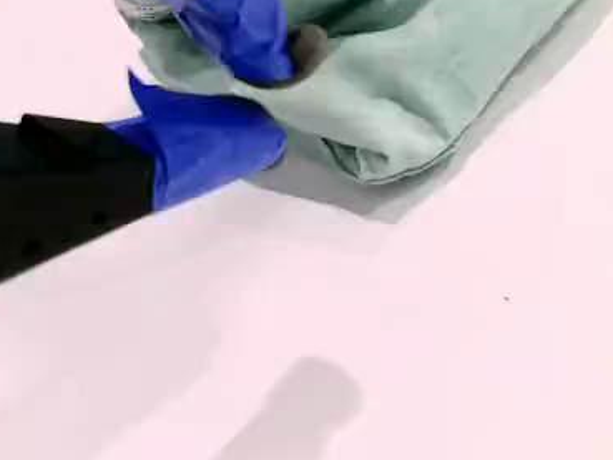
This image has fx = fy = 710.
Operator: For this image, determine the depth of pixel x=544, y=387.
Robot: 14.8 cm
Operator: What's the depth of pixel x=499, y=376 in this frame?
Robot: 15.5 cm
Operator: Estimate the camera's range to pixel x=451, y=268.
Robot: 18.1 cm
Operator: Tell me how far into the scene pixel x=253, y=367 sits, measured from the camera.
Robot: 18.0 cm
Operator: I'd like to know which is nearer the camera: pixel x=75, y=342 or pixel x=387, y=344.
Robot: pixel x=387, y=344
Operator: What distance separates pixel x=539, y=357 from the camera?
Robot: 15.3 cm
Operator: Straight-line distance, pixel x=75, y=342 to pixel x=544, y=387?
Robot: 12.6 cm
